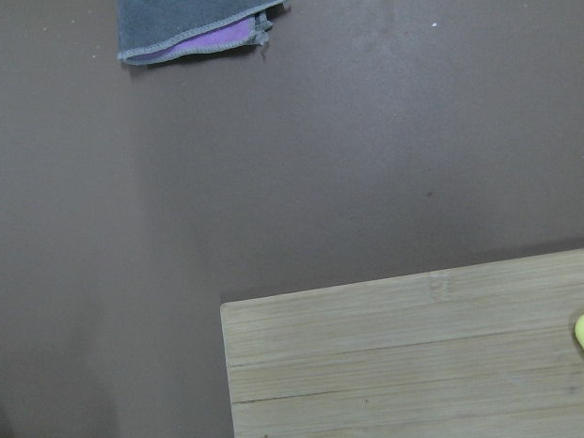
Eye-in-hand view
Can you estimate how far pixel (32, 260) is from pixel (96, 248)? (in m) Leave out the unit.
0.055
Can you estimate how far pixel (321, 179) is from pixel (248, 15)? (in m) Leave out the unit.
0.138
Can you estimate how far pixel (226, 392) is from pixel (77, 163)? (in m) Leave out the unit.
0.212
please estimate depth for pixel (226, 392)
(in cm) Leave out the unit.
30.0
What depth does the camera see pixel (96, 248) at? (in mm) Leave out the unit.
334
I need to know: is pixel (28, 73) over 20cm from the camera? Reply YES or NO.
YES.
